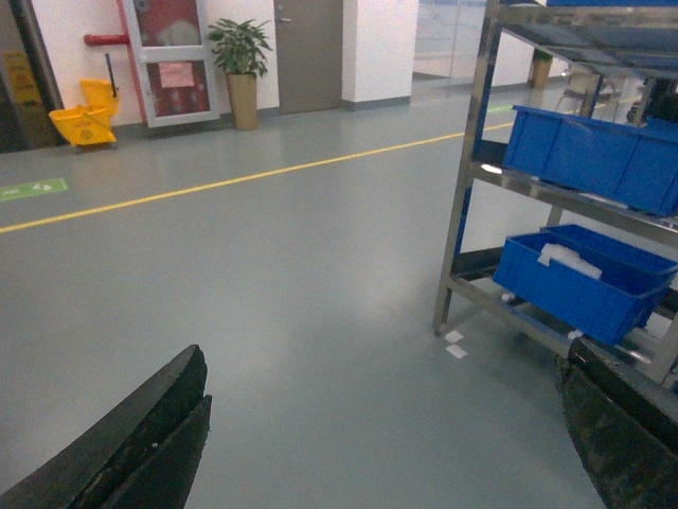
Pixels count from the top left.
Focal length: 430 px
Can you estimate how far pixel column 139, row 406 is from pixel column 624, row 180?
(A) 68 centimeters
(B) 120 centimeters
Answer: B
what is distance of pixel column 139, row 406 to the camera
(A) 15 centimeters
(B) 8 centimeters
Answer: B
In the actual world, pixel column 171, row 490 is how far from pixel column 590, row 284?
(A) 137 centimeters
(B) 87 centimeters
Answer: A
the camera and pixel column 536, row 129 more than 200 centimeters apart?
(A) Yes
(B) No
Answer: B
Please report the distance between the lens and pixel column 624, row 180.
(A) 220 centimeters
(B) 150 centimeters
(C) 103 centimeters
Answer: C
